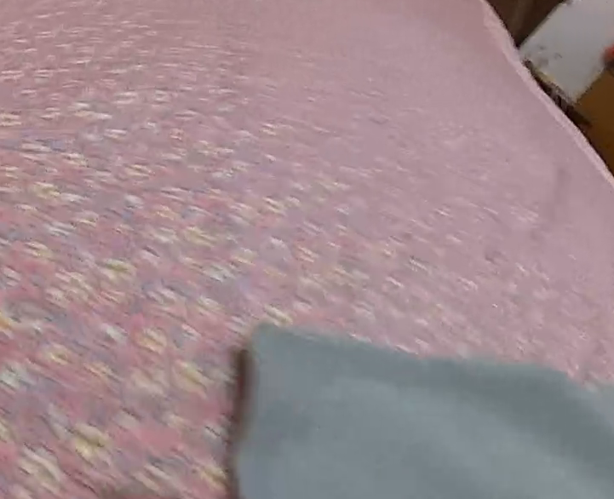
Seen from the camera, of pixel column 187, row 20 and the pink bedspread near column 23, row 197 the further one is pixel column 187, row 20.
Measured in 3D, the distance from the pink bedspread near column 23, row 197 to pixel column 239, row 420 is 0.13 m.
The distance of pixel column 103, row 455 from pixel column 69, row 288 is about 0.07 m.
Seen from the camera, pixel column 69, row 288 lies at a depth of 0.18 m.
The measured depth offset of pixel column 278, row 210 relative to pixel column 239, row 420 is 0.10 m.
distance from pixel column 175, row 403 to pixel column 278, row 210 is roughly 0.14 m
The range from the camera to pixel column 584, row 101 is 2.32 m.
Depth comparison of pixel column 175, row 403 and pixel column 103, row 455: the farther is pixel column 175, row 403.
